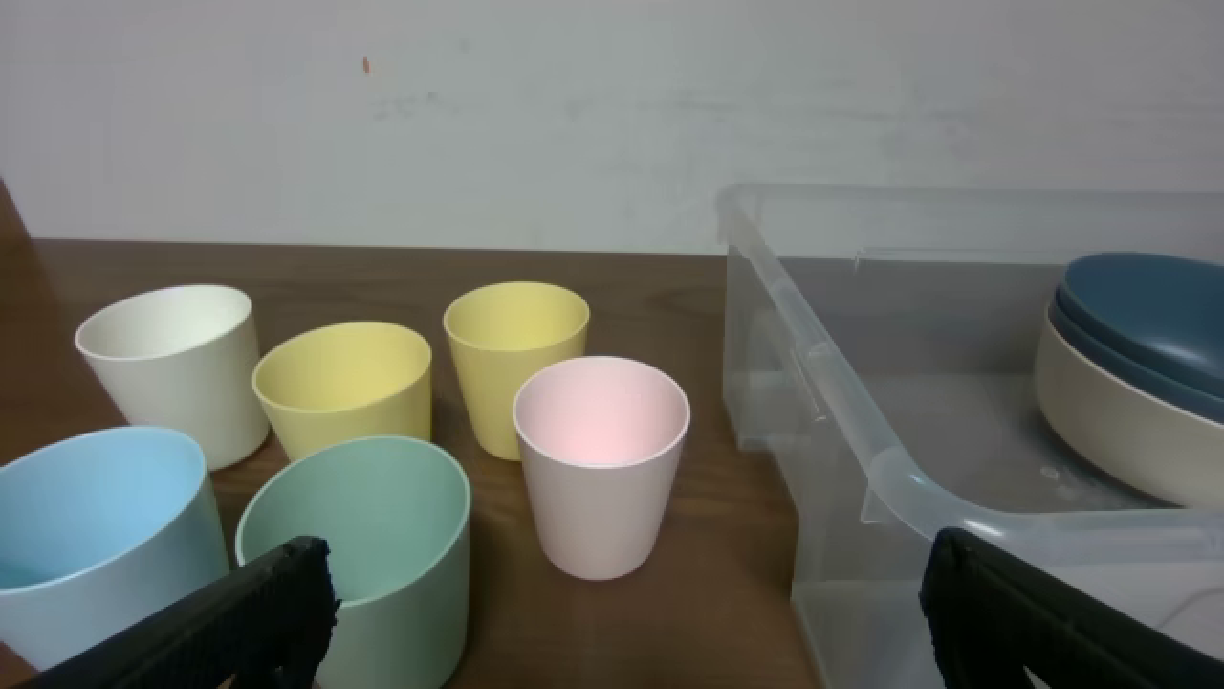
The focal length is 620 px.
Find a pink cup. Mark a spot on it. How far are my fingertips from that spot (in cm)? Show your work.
Where the fingertips would meet: at (609, 565), depth ≈ 9.5 cm
Pink cup: at (601, 404), depth ≈ 30.4 cm
Ahead = object depth - fingertip depth = 30.4 - 9.5 = 20.9 cm
Right of the fingertips ≈ -0.6 cm
Down from the fingertips ≈ -0.5 cm
Distance = sqrt(ahead^2 + right^2 + down^2) = sqrt(20.9^2 + (-0.6)^2 + (-0.5)^2) = 20.9 cm
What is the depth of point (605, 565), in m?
0.279
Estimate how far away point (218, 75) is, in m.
0.517
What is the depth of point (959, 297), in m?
0.399
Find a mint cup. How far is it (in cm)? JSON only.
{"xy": [375, 496], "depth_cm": 25.3}
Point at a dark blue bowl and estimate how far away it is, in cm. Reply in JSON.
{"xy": [1140, 299], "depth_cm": 33.0}
